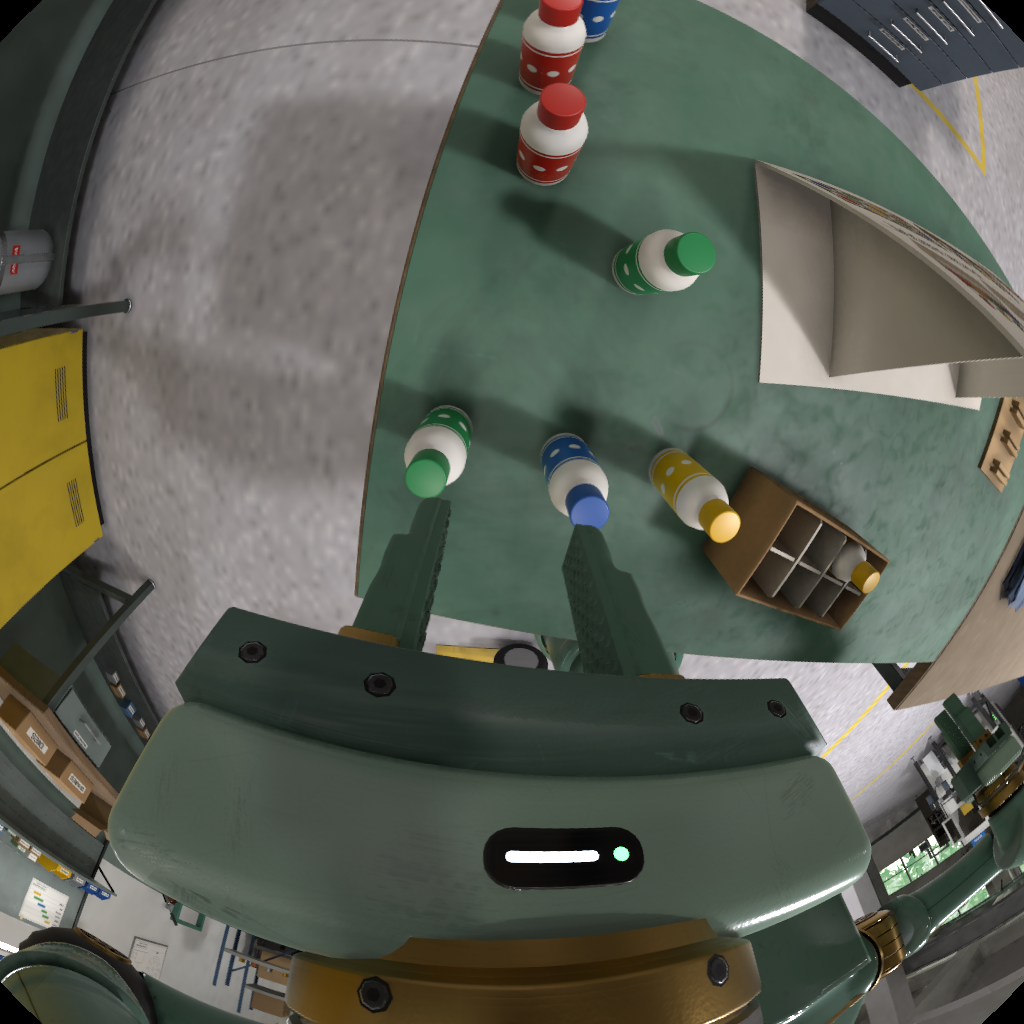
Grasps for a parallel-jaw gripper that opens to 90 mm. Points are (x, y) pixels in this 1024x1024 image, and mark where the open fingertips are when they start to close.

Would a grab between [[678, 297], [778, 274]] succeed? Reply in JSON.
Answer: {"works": false, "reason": "slips"}

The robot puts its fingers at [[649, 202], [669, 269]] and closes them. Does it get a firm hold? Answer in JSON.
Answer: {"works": false, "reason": "finger_hits_object"}

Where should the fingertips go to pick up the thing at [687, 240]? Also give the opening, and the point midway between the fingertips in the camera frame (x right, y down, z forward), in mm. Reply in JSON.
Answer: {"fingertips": [[648, 215], [684, 307]], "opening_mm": 58, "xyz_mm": [88, -141, 196]}

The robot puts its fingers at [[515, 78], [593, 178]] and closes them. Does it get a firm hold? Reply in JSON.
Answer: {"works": true}

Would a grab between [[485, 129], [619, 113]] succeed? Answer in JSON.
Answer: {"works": true}

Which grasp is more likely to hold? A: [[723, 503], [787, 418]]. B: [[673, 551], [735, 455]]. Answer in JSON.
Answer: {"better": "B", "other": "finger_hits_object"}

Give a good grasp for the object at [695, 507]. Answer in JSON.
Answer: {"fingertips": [[677, 535], [729, 471]]}

